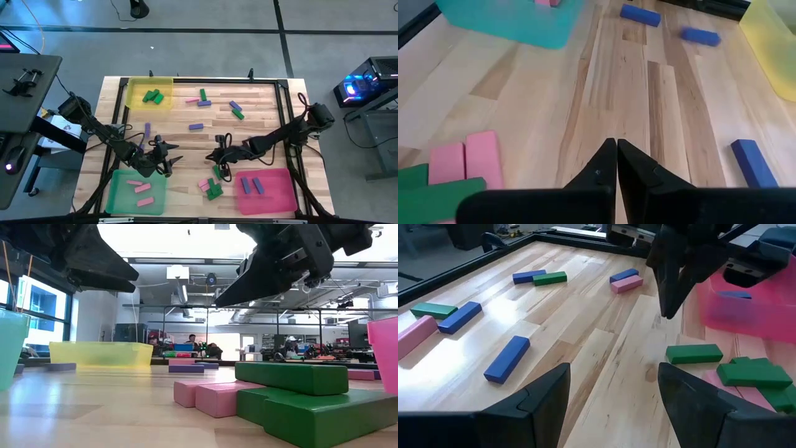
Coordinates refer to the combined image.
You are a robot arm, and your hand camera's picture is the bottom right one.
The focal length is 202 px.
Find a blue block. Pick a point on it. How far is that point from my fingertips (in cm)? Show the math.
Where the fingertips would meet: at (617, 372), depth ≈ 11.0 cm
Blue block: at (507, 358), depth ≈ 27.1 cm
Ahead = object depth - fingertip depth = 27.1 - 11.0 = 16.1 cm
Right of the fingertips ≈ -13.2 cm
Down from the fingertips ≈ 0.9 cm
Straight-line distance = √(ahead² + right² + down²) = √(16.1² + (-13.2)² + 0.9²) = 20.8 cm
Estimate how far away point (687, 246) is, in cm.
20.2
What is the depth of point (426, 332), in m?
0.32
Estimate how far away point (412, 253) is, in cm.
277.3
